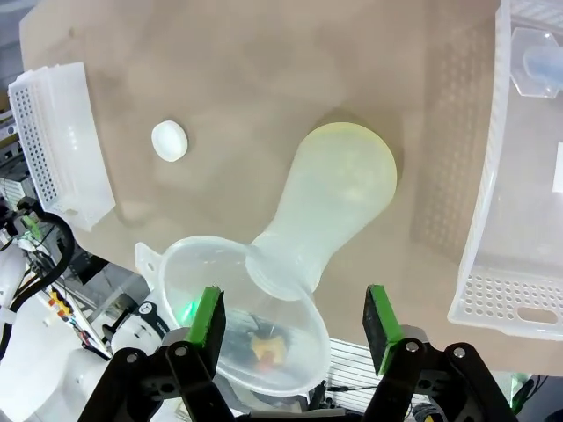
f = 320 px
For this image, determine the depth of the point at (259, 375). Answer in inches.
approx. 6.1 inches
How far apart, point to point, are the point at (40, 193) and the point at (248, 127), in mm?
approx. 500 millimeters
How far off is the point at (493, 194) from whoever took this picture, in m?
approx. 0.263 meters
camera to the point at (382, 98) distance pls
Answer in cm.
approx. 26.8 centimeters
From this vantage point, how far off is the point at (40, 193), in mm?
approx. 523 millimeters
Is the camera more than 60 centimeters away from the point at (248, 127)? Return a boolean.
false
